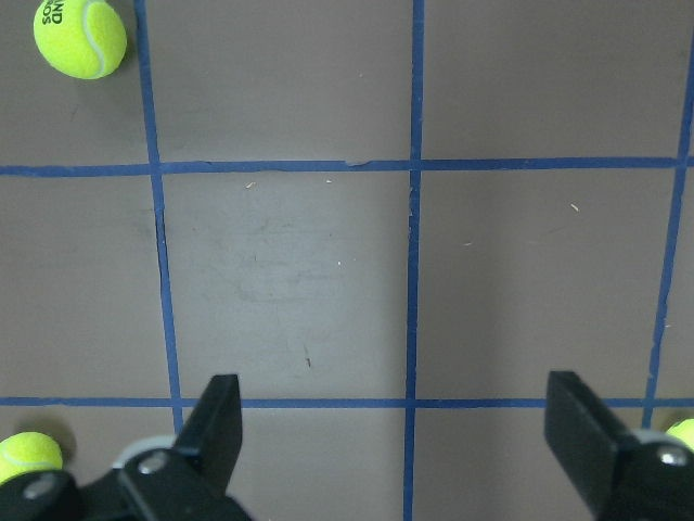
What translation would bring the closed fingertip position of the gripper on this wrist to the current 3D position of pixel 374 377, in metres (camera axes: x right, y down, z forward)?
(0.007, 0.079, 0.345)

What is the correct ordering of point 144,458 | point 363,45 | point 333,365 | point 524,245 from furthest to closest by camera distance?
point 333,365 > point 524,245 > point 363,45 > point 144,458

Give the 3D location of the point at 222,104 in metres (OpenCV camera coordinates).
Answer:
(-0.117, -0.136, 0.448)

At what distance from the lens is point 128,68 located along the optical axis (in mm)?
442

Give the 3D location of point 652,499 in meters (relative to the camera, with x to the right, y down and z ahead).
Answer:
(0.049, 0.040, 0.083)

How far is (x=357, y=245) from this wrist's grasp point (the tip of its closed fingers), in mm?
319

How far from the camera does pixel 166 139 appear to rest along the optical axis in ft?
1.49

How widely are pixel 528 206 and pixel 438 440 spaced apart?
0.25 meters

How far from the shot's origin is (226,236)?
475 mm

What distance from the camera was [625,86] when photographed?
0.44 m

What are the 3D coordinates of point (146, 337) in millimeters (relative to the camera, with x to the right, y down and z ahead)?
(-206, 77, 499)

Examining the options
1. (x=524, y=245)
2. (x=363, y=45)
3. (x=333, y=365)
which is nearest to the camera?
(x=363, y=45)

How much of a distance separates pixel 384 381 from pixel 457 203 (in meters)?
0.19

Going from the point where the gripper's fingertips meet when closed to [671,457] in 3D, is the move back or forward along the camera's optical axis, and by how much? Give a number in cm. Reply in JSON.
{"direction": "back", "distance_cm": 6.3}

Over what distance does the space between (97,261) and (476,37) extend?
400mm

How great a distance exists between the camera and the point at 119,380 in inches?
20.10

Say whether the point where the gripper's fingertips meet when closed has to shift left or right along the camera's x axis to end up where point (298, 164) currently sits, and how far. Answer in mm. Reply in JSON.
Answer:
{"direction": "left", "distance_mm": 63}

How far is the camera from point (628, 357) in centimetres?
49.4

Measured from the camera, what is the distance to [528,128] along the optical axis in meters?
0.45

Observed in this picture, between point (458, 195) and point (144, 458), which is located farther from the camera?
point (458, 195)

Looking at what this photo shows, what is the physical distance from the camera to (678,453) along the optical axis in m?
0.10

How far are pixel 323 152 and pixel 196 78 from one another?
127mm

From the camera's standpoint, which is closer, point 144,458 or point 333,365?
point 144,458

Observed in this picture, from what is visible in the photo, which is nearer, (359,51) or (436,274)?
(359,51)

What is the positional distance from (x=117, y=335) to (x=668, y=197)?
1.758 feet

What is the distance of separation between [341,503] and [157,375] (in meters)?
0.23

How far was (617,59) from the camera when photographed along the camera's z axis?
433 mm
